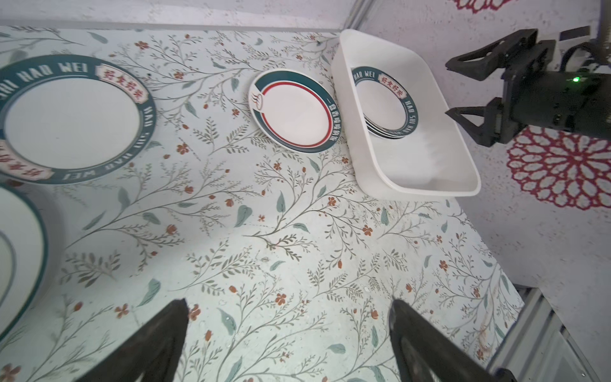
fingertip move to the lettered plate at column 72, row 118: Left 28 centimeters, up 4 centimeters, forward 22 centimeters
sideways and up-down TCP shift to the red-ringed plate at column 292, row 111: Right 0 centimeters, up 3 centimeters
approach-axis distance from the jaw tips to the red-ringed plate at column 292, row 111: 35 centimeters
